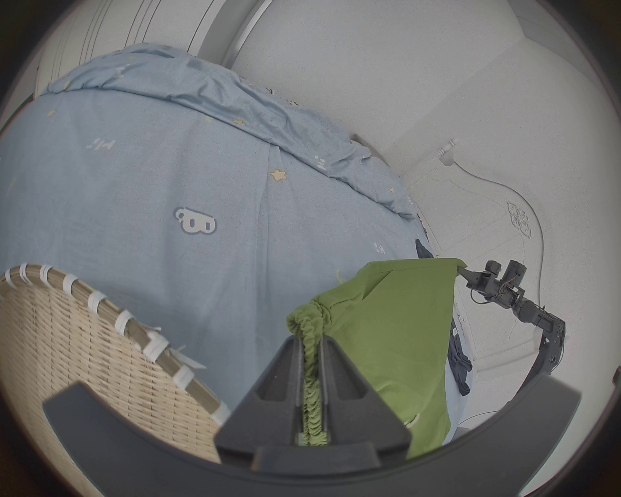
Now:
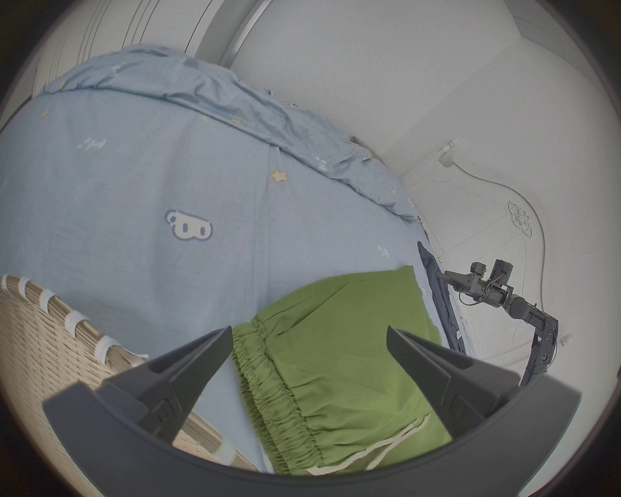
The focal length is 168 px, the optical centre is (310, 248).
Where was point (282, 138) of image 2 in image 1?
[282, 138]
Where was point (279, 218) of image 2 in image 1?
[278, 215]
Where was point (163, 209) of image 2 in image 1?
[172, 206]
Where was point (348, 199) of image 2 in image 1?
[346, 197]
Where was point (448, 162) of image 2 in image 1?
[448, 161]
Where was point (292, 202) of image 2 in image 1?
[291, 199]
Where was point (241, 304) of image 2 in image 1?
[242, 292]
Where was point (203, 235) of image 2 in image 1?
[208, 229]
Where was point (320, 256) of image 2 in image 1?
[316, 250]
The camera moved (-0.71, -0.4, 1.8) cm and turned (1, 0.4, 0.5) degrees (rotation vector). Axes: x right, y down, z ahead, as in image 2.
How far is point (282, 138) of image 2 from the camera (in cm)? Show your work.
Same point in image 1: (282, 138)
Lens distortion: too large to triangulate
Estimated depth ≈ 35.5 cm
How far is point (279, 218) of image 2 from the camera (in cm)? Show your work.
Same point in image 1: (278, 215)
Lens distortion: small
With the camera's turn undone = (278, 215) rotated by (-1, -0.4, -0.5) degrees = (277, 218)
Parallax in x = 277 − 279 = -2 px, too small to triangulate
Estimated depth ≈ 24.2 cm
